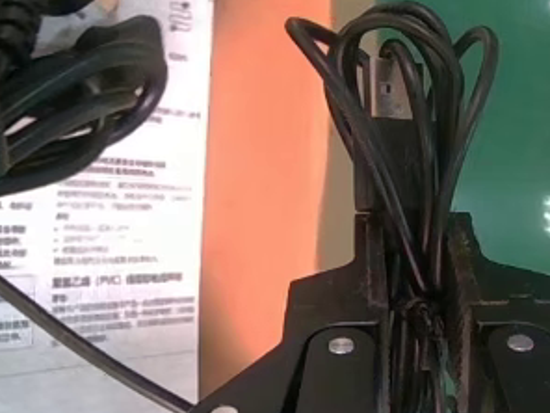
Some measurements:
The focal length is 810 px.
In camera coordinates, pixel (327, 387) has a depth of 103 millimetres.
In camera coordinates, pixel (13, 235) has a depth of 271 millimetres.
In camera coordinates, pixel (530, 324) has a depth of 116 millimetres.
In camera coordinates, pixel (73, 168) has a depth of 264 millimetres.
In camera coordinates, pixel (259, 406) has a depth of 103 millimetres.
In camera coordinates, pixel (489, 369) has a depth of 110 millimetres.
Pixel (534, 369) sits 104 millimetres from the camera.
